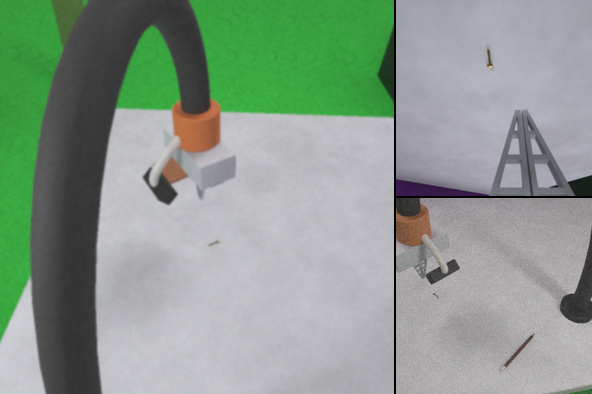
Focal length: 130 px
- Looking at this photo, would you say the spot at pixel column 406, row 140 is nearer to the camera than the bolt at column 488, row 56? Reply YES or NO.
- NO.
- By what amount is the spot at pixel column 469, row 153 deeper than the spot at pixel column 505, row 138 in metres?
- ~0.064 m.
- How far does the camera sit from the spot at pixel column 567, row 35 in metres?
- ~0.133 m.
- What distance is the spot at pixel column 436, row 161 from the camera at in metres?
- ~0.398 m.
